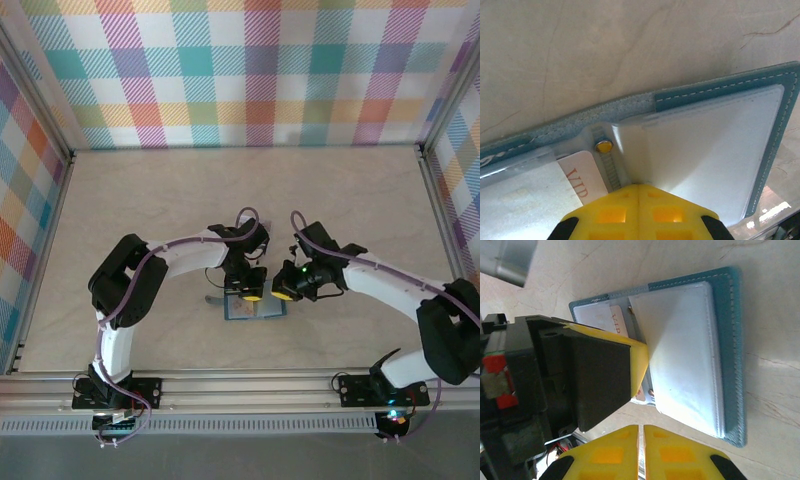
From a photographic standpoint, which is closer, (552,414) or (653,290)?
(552,414)

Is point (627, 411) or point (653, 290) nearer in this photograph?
point (653, 290)

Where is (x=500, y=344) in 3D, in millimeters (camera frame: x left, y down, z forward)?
(52, -6, 74)

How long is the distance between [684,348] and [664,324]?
0.066ft

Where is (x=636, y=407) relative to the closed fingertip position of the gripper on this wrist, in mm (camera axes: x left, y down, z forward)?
(3, 13, 111)

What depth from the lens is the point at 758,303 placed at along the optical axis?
98 millimetres

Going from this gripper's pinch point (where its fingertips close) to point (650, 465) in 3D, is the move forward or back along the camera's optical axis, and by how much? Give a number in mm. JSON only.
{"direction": "back", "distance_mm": 34}

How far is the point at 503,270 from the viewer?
7.1 centimetres

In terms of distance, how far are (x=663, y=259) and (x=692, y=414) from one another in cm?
10.8

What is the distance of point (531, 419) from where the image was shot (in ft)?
0.237

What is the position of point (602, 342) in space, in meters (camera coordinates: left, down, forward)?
(0.018, -0.010, 0.102)

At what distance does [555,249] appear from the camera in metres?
0.175

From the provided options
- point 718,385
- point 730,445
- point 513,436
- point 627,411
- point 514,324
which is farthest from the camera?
point 627,411

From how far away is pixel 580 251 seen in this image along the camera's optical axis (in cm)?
15.7

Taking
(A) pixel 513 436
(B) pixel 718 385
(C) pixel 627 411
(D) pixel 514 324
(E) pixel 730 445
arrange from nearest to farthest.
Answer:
(A) pixel 513 436
(D) pixel 514 324
(B) pixel 718 385
(E) pixel 730 445
(C) pixel 627 411

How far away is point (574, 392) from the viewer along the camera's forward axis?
0.343 feet

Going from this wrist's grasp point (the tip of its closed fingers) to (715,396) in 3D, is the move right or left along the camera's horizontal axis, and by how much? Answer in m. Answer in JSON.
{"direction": "right", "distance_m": 0.049}

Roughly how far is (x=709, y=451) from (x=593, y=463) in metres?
0.038

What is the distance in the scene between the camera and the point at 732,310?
10.2 centimetres

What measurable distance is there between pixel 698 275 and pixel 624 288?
5.9 cm

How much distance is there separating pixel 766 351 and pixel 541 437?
116mm

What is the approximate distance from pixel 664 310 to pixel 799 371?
7.9 centimetres

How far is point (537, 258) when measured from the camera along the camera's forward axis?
7.74 inches

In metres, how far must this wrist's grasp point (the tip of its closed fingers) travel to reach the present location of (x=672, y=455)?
0.024

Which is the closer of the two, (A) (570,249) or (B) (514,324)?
(B) (514,324)

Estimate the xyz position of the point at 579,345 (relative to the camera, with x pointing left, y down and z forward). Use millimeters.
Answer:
(28, -8, 95)

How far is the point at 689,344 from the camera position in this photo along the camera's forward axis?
0.400ft
